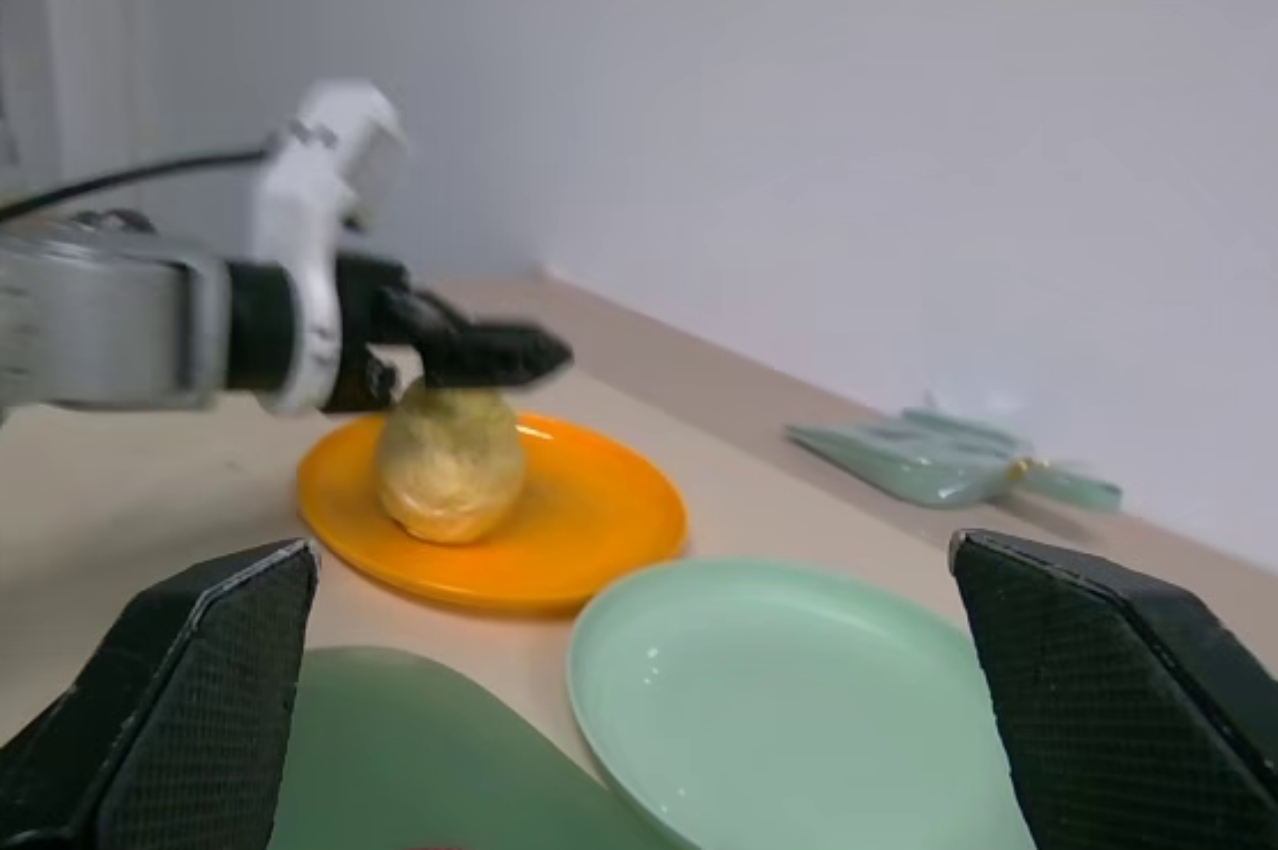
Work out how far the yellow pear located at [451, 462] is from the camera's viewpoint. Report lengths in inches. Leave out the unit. 16.0
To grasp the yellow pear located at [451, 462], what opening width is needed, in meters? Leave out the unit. 0.073
